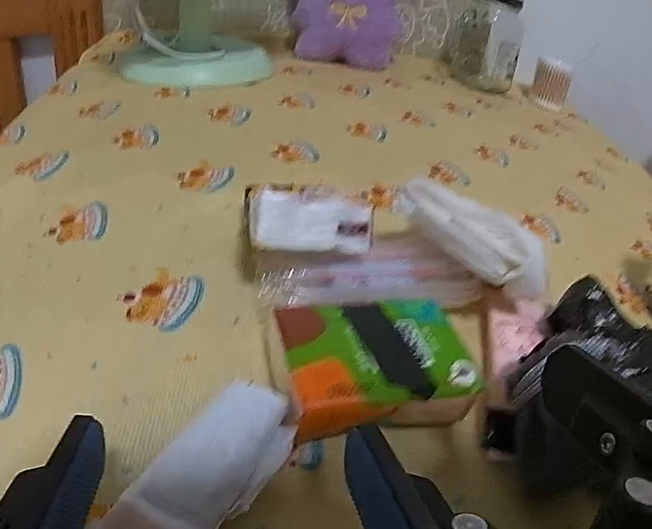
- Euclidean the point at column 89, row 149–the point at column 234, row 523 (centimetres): 28
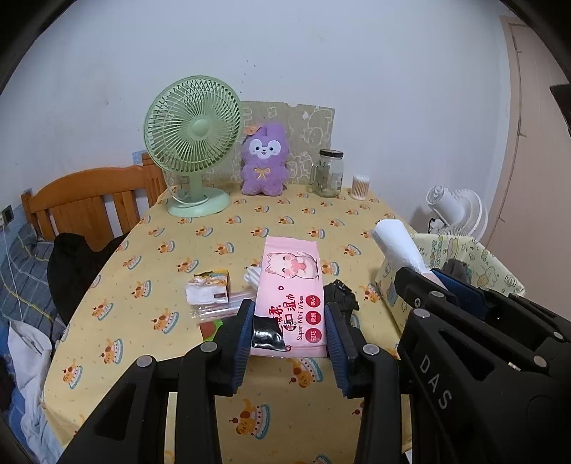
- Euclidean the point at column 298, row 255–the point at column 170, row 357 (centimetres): 19
